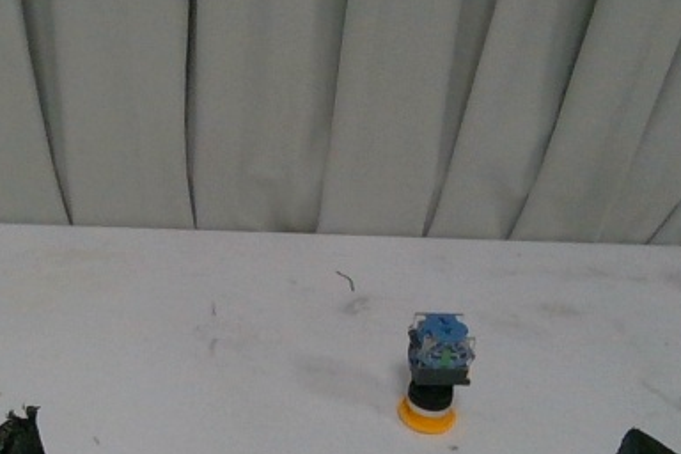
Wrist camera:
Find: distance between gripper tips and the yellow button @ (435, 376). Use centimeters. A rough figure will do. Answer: Roughly 36 centimeters.
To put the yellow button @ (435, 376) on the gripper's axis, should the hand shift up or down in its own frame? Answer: Down.
